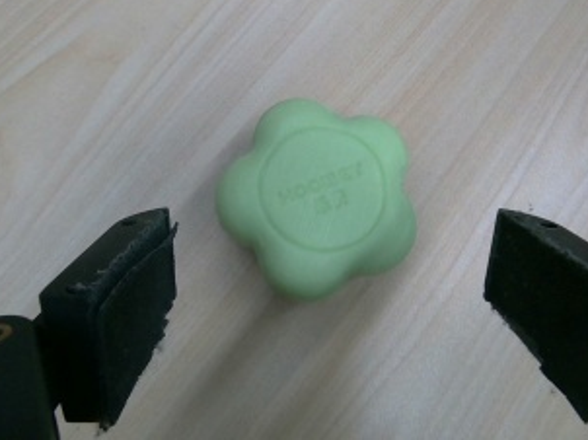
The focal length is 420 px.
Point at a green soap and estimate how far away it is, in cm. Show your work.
Location: (312, 201)
Opposite edges: (228, 229), (405, 156)
Span in the image = √((405 - 228)² + (229 - 156)²) = 191 px
Physical span ≈ 6.0 cm
Depth = focal length × physical span / span in the image = 420 × 6.0 / 191 = 13.2 cm
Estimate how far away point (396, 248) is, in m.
0.128
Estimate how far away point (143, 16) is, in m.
0.175
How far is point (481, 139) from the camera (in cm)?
17.1
